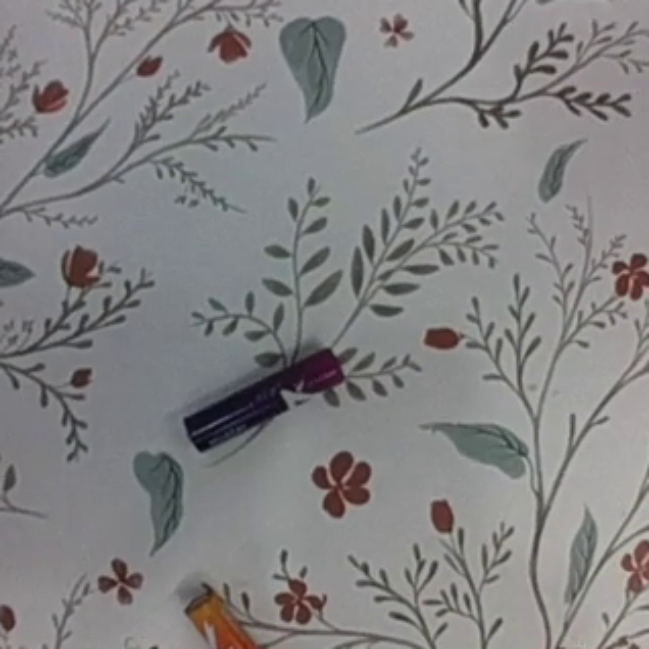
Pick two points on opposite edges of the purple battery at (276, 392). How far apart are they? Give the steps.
Real size ≈ 4.4 cm
Edge pixels: (188, 438), (340, 360)
Size in the image = √((340 - 188)² + (438 - 360)²) = 171 px
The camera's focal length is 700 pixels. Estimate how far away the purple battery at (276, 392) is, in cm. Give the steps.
Distance from the camera = focal length · real size / size in the image = 700 · 4.4 / 171 = 18.0 cm
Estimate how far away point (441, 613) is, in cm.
18.5
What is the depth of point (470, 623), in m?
0.186
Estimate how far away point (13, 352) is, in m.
0.179
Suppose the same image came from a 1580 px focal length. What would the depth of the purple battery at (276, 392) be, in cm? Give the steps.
Distance from the camera = focal length · real size / size in the image = 1580 · 4.4 / 171 = 40.7 cm
